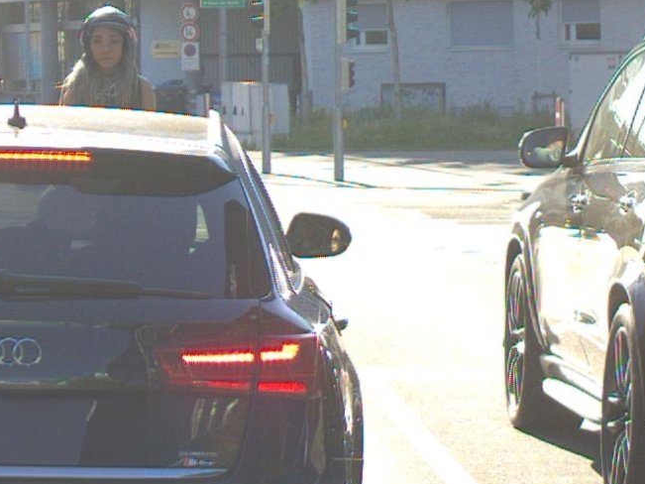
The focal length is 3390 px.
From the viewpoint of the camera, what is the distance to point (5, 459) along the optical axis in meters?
8.05

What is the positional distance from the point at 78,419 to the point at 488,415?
745 cm

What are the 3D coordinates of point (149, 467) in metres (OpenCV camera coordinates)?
(-0.41, 0.53, 8.07)

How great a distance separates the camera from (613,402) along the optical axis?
43.2 ft

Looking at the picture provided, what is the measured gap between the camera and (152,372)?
817cm

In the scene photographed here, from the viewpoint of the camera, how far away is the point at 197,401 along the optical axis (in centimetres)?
807

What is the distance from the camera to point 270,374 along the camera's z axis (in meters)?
8.17

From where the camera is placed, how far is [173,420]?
803cm

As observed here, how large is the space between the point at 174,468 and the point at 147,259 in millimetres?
535

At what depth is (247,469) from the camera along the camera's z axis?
817 centimetres

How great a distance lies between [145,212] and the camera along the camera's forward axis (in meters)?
8.42

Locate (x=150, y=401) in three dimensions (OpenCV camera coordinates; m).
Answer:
(-0.41, 0.38, 8.05)

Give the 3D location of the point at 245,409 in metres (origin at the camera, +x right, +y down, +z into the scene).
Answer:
(-0.18, 0.40, 8.14)

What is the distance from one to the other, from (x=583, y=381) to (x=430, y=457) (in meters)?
0.90

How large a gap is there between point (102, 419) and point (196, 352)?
0.90 feet

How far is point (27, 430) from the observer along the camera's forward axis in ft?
26.7

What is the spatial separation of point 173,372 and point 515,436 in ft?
21.3

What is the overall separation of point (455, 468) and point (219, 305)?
5.15 meters
